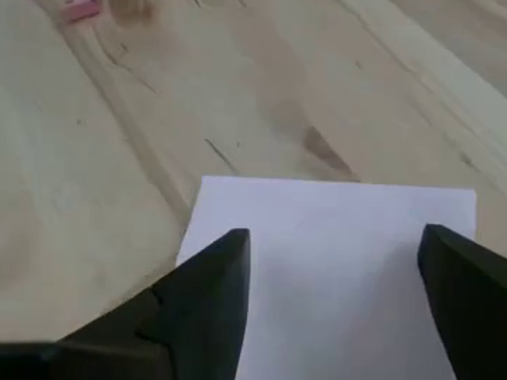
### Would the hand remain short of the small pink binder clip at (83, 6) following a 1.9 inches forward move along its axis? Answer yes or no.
yes

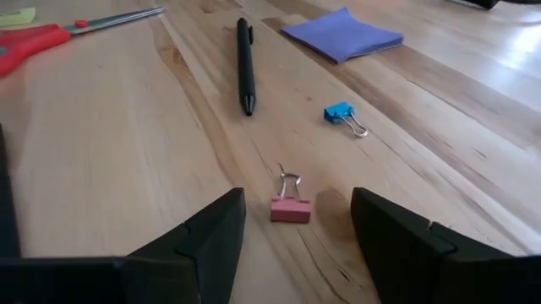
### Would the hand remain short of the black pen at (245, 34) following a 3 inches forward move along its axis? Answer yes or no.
yes

